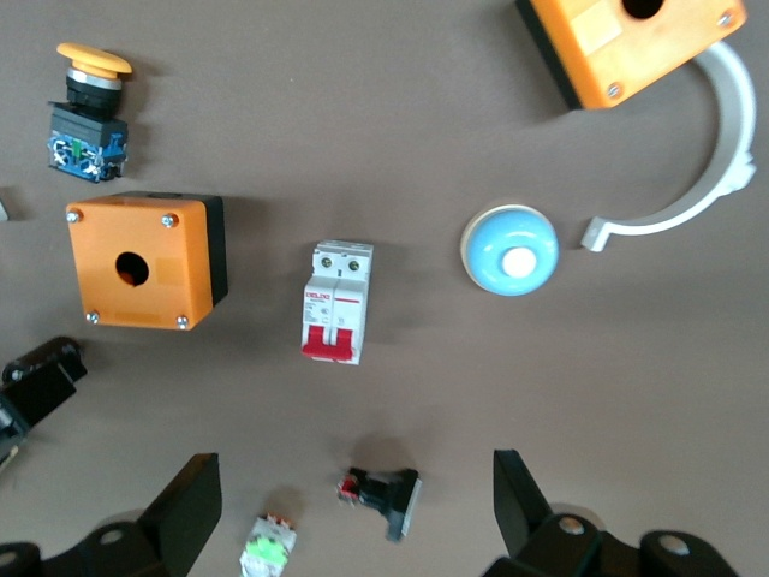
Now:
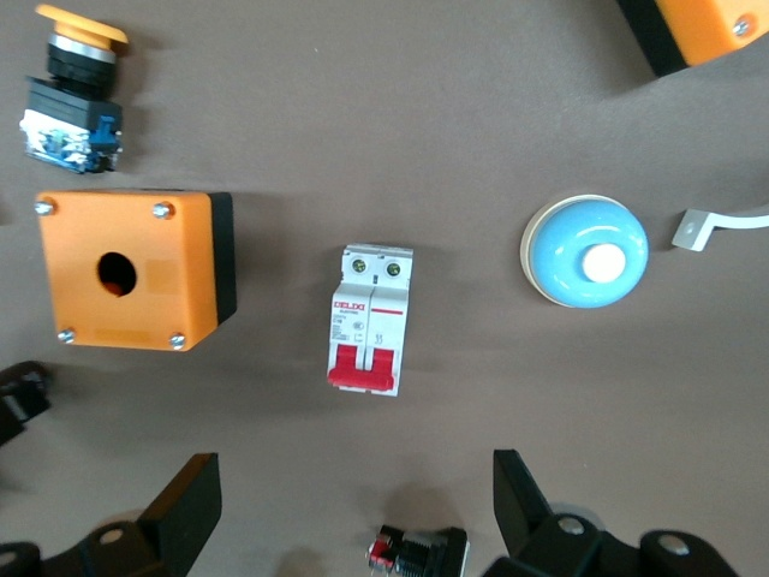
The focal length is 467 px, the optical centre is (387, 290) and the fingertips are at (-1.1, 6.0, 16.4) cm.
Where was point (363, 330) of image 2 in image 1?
[329, 315]
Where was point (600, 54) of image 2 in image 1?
[524, 90]
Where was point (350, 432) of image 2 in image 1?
[322, 392]
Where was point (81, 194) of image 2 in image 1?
[102, 205]
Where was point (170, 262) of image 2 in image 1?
[175, 260]
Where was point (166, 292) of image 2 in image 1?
[172, 284]
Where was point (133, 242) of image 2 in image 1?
[145, 244]
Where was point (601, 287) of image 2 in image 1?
[517, 281]
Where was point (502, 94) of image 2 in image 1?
[446, 120]
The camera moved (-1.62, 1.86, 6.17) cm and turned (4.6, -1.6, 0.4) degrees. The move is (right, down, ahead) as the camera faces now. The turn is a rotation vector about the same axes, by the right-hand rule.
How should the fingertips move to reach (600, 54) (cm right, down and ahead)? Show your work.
Same point in image 1: (524, 90)
Lens distortion: small
Without the rotation = (524, 90) rotated by (-4.6, 1.6, -0.4) degrees = (533, 131)
Disparity in y = 131 − 54 = 77 px
Pixels from centre = 131 − 290 = -159 px
Depth = (focal length × move down − pixels from centre × move ahead) ÷ disparity = (467 × 1.86 − (-159) × 6.17) ÷ 77 = (868.62 − (-981.03)) ÷ 77 = 1849.65 ÷ 77 = 24.0 cm
Right of the camera ≈ 11.1 cm
Down from the camera ≈ -12.3 cm
Offset = (right, down, depth) − fingertips = (11.1, -12.3, 24.0) − (-1.1, 6.0, 16.4) = (12.2, -18.3, 7.6) cm
If I closed now, would that point be between the fingertips? no
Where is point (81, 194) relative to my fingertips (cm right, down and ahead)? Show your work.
Same point in image 1: (102, 205)
Lens distortion: small
Without the rotation = (102, 205) rotated by (-4.6, 1.6, -0.4) degrees = (122, 246)
Disparity in y = 246 − 194 = 52 px
Pixels from centre = 246 − 290 = -44 px
Depth = (focal length × move down − pixels from centre × move ahead) ÷ disparity = (467 × 1.86 − (-44) × 6.17) ÷ 52 = (868.62 − (-271.48)) ÷ 52 = 1140.1 ÷ 52 = 21.9 cm
Right of the camera ≈ -14.6 cm
Down from the camera ≈ -4.6 cm
Offset = (right, down, depth) − fingertips = (-14.6, -4.6, 21.9) − (-1.1, 6.0, 16.4) = (-13.5, -10.6, 5.5) cm
If I closed now, would that point be between the fingertips? no
